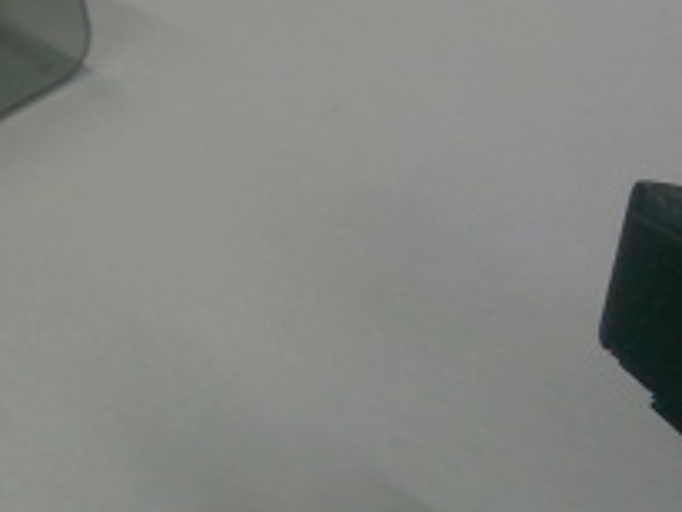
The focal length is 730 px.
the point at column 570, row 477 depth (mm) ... 145
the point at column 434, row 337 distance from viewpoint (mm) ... 166
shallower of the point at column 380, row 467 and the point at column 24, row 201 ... point at column 380, row 467
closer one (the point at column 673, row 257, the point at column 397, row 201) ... point at column 673, row 257
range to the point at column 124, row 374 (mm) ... 155
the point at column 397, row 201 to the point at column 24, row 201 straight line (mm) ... 103
